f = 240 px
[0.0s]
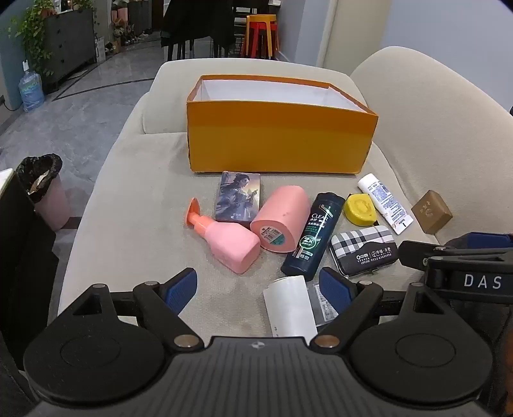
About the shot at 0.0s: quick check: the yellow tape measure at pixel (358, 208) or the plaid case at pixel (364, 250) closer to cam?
The plaid case

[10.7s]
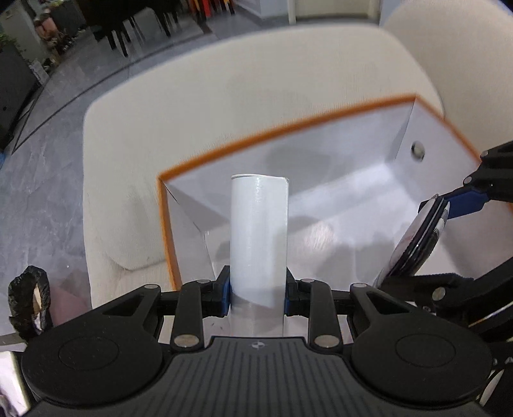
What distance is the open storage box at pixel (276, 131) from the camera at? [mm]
202 millimetres

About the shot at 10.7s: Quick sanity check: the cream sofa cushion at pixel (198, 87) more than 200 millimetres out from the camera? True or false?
True

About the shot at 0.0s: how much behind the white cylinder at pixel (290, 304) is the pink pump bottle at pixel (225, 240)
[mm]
47 millimetres

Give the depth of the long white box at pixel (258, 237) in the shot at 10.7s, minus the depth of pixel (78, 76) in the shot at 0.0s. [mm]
-1804 millimetres

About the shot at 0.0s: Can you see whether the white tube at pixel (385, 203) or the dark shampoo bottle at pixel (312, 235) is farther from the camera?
The white tube

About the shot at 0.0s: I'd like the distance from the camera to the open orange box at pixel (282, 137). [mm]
322 millimetres

